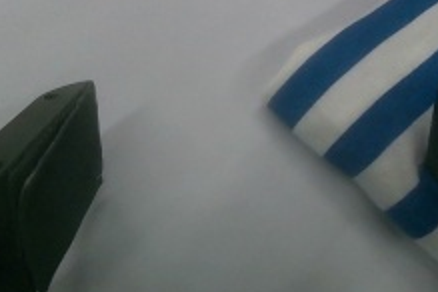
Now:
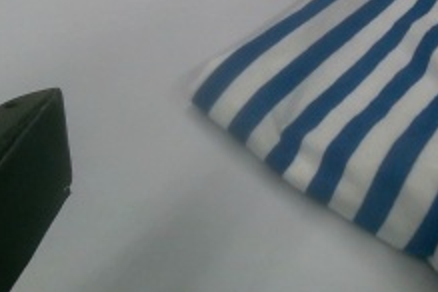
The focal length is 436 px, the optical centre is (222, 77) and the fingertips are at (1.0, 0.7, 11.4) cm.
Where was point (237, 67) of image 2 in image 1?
[342, 59]
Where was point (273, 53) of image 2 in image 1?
[401, 38]
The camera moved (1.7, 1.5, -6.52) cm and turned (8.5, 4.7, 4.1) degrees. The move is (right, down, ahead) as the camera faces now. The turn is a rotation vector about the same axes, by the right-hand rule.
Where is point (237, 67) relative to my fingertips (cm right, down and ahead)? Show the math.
Match in image 1: (342, 59)
Lens distortion: small
Without the rotation = (342, 59) rotated by (-8.5, -4.7, -4.1) degrees = (305, 116)
Parallax in x = 305 - 237 = 68 px
Pixels from centre = 305 - 222 = 83 px
Depth = (focal length * move right - pixels from centre * move ahead) / parallax = (436 * 1.7 - 83 * (-6.52)) / 68 = (741.2 - (-541.16)) / 68 = 1282.36 / 68 = 18.9 cm
Right of the camera = (x - centre x) * depth / focal length = (237 - 222) * 18.9 / 436 = 0.7 cm
Down from the camera = (y - centre y) * depth / focal length = (67 - 77) * 18.9 / 436 = -0.4 cm
From the fingertips = (right, down, depth) - fingertips = (0.7, -0.4, 18.9) - (1.0, 0.7, 11.4) = (-0.3, -1.1, 7.5) cm
Is that point where the fingertips would close? no
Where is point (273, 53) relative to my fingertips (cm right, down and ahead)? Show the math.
Match in image 1: (401, 38)
Lens distortion: small
Without the rotation = (401, 38) rotated by (-8.5, -4.7, -4.1) degrees = (359, 92)
Parallax in x = 359 - 273 = 86 px
Pixels from centre = 359 - 222 = 137 px
Depth = (focal length * move right - pixels from centre * move ahead) / parallax = (436 * 1.7 - 137 * (-6.52)) / 86 = (741.2 - (-893.24)) / 86 = 1634.44 / 86 = 19.0 cm
Right of the camera = (x - centre x) * depth / focal length = (273 - 222) * 19.0 / 436 = 2.2 cm
Down from the camera = (y - centre y) * depth / focal length = (53 - 77) * 19.0 / 436 = -1.0 cm
From the fingertips = (right, down, depth) - fingertips = (2.2, -1.0, 19.0) - (1.0, 0.7, 11.4) = (1.2, -1.7, 7.6) cm
Is that point where the fingertips would close? no
